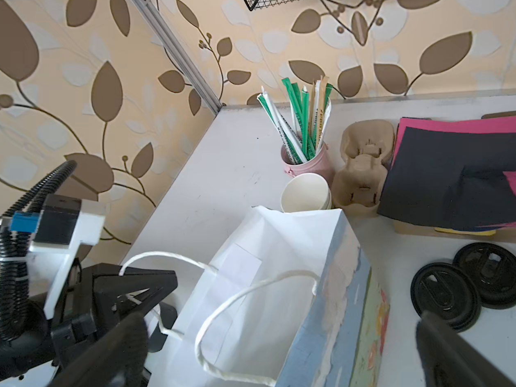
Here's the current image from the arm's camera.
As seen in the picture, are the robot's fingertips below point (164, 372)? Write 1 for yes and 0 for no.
0
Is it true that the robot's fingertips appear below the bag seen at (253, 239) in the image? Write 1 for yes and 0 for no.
1
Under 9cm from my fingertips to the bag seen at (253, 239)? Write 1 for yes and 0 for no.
0
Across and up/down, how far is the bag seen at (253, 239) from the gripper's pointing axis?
left by 2.9cm, down by 11.5cm
